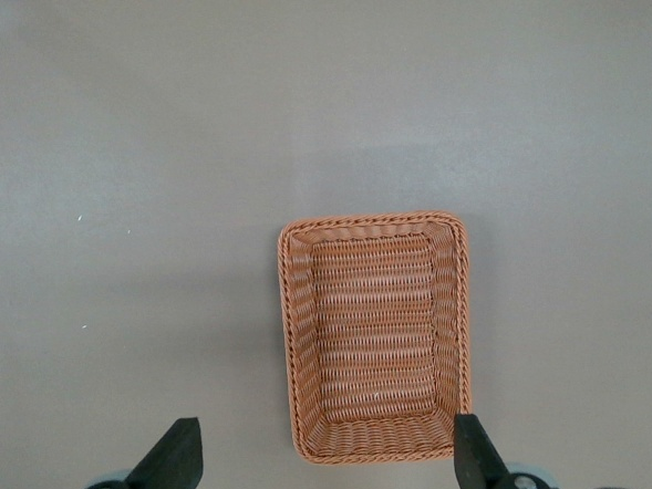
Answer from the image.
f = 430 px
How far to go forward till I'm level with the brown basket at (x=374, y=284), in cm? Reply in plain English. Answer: Along where the gripper points, the separation between its tips and the brown basket at (x=374, y=284) is 45 centimeters.
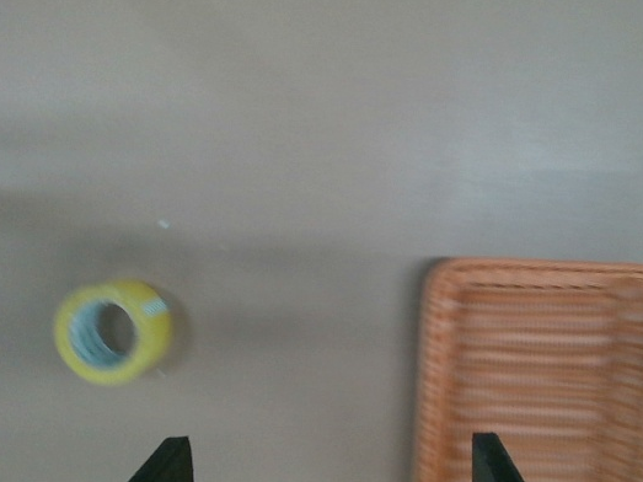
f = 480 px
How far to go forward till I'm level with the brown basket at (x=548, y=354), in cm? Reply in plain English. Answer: Along where the gripper points, the separation between its tips and the brown basket at (x=548, y=354) is 35 centimeters.
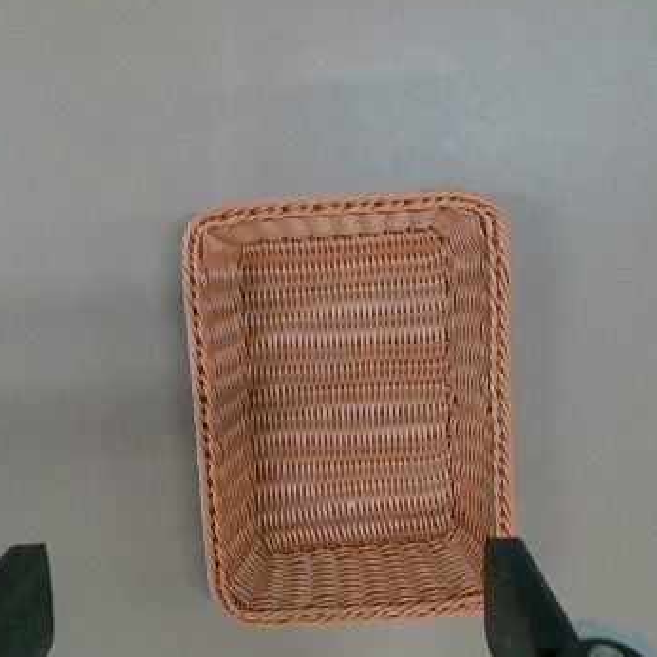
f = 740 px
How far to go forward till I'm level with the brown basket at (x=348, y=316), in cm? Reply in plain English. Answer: Along where the gripper points, the separation between its tips and the brown basket at (x=348, y=316) is 45 centimeters.
